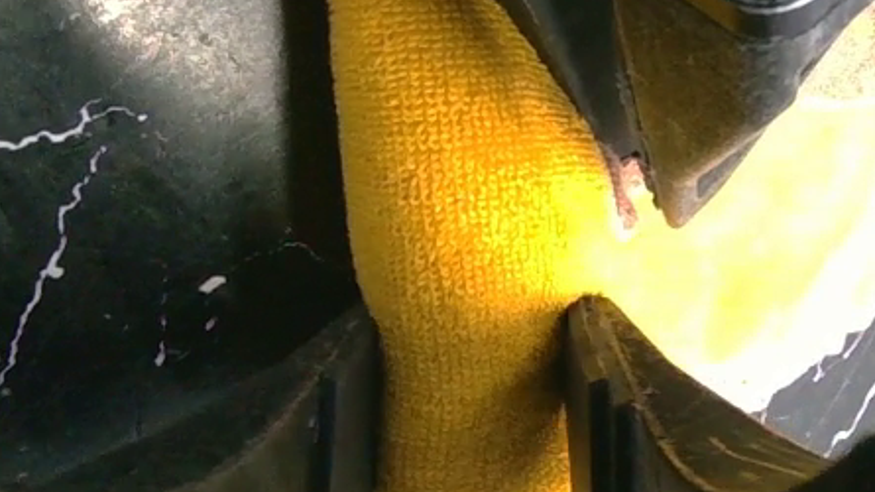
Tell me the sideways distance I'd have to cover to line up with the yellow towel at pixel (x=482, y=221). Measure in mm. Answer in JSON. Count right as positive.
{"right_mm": 2}
